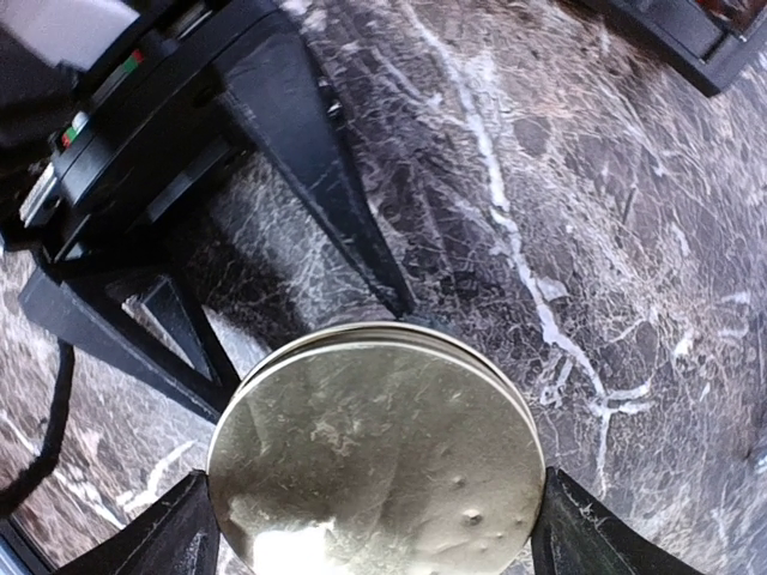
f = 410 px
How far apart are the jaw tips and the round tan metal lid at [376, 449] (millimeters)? approximately 19 mm
